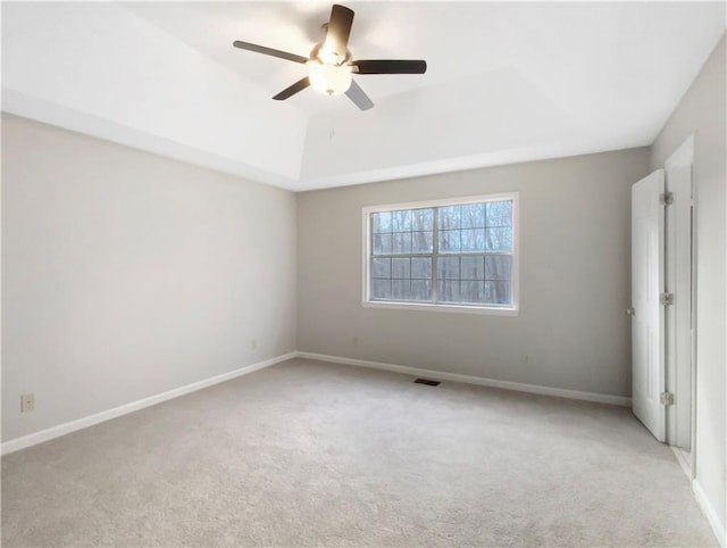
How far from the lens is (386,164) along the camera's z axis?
162 inches

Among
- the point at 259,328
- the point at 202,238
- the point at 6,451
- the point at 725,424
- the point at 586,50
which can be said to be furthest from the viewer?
the point at 259,328

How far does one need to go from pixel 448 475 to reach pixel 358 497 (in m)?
0.62

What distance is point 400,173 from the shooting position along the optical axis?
14.5 ft

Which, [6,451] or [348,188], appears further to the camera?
[348,188]

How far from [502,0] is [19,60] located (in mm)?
2877

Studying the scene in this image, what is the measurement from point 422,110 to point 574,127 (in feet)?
4.28

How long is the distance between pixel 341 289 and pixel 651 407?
3.57m

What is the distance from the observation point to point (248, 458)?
8.52 ft

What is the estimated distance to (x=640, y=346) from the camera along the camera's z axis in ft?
10.4

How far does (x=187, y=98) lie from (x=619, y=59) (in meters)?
3.10

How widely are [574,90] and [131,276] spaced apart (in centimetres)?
405

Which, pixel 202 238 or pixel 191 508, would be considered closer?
pixel 191 508

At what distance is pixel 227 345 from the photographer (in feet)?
14.8

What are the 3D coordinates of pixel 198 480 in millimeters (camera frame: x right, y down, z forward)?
(-1043, 1301, 2320)

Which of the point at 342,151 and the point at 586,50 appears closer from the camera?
the point at 586,50

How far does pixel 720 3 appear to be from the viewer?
1.71m

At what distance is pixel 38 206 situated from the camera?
2.85m

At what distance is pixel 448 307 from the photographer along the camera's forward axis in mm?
4465

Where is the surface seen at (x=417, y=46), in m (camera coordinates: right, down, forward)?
(0.38, -1.60, 2.58)

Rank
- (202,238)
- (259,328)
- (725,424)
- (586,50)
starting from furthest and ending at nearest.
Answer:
(259,328) → (202,238) → (586,50) → (725,424)

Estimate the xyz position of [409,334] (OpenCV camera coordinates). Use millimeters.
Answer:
(590, 779, 4715)

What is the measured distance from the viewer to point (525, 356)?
401 cm
